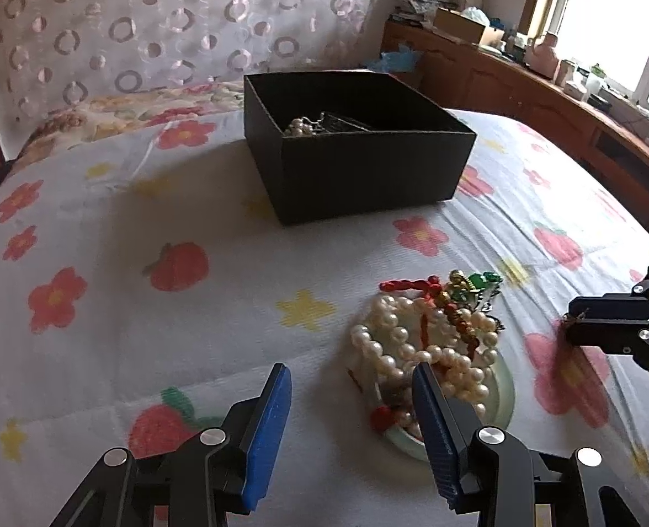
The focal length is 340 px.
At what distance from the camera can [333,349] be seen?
0.472 feet

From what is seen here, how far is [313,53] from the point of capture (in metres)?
1.78

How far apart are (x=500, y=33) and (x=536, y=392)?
1.94 metres

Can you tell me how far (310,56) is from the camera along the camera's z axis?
1.80m

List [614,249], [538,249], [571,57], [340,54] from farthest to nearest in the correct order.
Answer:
[340,54], [571,57], [614,249], [538,249]

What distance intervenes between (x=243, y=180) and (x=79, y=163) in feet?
0.56

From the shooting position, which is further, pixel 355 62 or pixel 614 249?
pixel 355 62

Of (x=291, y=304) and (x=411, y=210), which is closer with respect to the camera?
(x=291, y=304)

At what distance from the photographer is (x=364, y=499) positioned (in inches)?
3.96

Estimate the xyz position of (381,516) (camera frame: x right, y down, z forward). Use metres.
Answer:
(0.019, 0.091, 0.096)

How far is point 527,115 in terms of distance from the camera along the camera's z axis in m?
1.17

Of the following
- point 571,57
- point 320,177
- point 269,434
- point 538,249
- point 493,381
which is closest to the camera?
point 269,434

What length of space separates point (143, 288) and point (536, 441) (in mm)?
204

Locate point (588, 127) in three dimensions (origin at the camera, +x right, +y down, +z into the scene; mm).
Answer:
(985, -551, 929)

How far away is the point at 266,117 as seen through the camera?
0.18 meters

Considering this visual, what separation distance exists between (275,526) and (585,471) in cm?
9.9

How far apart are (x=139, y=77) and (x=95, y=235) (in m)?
1.88

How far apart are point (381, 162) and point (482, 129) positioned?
0.841 ft

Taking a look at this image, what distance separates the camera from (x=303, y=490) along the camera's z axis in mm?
102

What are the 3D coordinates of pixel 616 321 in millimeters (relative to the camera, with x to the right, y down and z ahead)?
(157, 28, 131)

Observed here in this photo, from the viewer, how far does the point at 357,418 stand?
4.86 inches

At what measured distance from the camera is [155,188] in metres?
0.21

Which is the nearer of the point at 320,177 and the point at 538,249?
the point at 320,177
